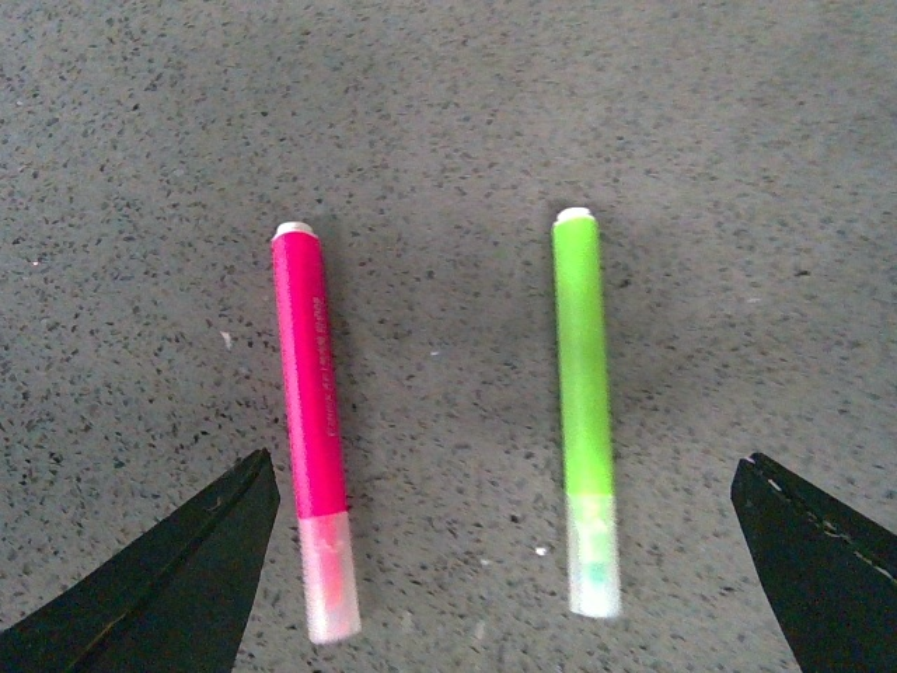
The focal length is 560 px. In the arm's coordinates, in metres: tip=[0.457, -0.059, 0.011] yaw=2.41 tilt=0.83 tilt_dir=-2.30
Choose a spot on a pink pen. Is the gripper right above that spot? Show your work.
Pink pen: pixel (310, 384)
Spot straight below the gripper: (471, 490)
Gap right in the picture ≈ -0.051 m
Gap up in the picture ≈ 0.030 m
Picture right, in the arm's axes = (cos(yaw), sin(yaw)) = (cos(2.41), sin(2.41)) = (-0.744, 0.668)
Picture up, in the arm's axes = (-sin(yaw), cos(yaw)) = (-0.668, -0.744)
Move = gap right × picture right + gap up × picture up = -0.051 × (-0.744, 0.668) + 0.030 × (-0.668, -0.744) = (0.018, -0.056) m
Goal = tip + move = (0.457, -0.059) + (0.018, -0.056) = (0.475, -0.115) m
Distance to move = √(0.018² + (-0.056)²) = 0.059 m
Lined up (within 0.02 m)? 0.059 ≥ 0.02, so no
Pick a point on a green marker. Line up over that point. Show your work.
Green marker: pixel (593, 561)
Spot straight below the gripper: (471, 490)
Gap right in the picture ≈ 0.036 m
Gap up in the picture ≈ -0.020 m
Picture right, in the arm's axes = (cos(yaw), sin(yaw)) = (cos(2.41), sin(2.41)) = (-0.744, 0.668)
Picture up, in the arm's axes = (-sin(yaw), cos(yaw)) = (-0.668, -0.744)
Move = gap right × picture right + gap up × picture up = 0.036 × (-0.744, 0.668) + (-0.020) × (-0.668, -0.744) = (-0.013, 0.039) m
Goal = tip + move = (0.457, -0.059) + (-0.013, 0.039) = (0.444, -0.020) m
Distance to move = √((-0.013)² + 0.039²) = 0.041 m
Lined up before the move (within 0.02 m)? 0.041 ≥ 0.02, so no
